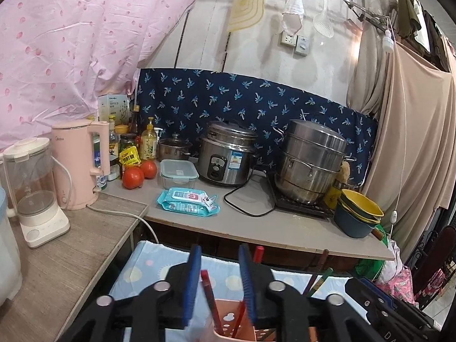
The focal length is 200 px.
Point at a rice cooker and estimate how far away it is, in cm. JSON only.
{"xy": [227, 150], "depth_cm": 77.4}
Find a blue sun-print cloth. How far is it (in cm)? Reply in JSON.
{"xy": [182, 99], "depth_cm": 96.9}
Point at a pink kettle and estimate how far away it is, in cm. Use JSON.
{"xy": [71, 137], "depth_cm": 37.7}
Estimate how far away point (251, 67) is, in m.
0.937
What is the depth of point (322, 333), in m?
0.058
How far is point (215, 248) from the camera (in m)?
0.633
